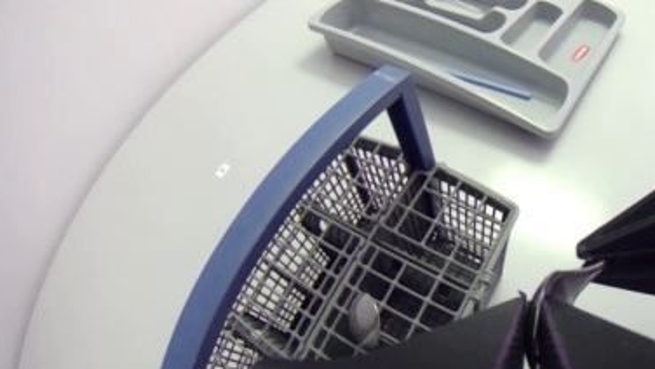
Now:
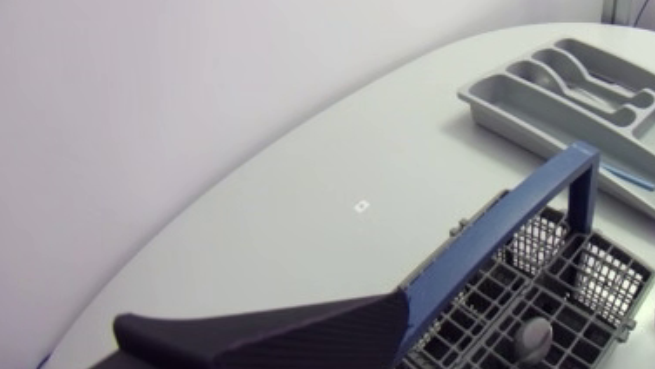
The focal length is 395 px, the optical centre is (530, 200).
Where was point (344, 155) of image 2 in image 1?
[203, 117]
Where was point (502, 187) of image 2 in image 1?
hidden
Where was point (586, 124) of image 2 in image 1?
[451, 35]
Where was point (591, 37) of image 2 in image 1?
out of view
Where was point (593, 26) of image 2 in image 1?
out of view
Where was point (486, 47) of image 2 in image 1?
out of view
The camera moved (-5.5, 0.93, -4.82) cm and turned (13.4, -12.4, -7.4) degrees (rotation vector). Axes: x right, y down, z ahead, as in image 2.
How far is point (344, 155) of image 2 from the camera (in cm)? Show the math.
Match in image 1: (203, 117)
Lens distortion: too large to triangulate
Estimated depth ≈ 54.9 cm
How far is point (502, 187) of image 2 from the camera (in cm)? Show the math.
Match in image 1: hidden, so can't triangulate
Estimated depth ≈ 51.0 cm
